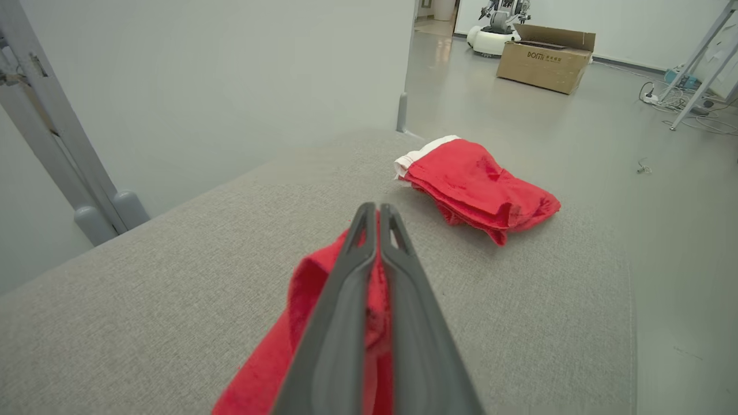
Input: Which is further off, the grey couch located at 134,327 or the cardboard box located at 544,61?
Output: It's the cardboard box.
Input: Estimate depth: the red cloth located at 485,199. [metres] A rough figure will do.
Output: That's 0.29 m.
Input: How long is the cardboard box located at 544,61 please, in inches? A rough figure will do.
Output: around 25 in
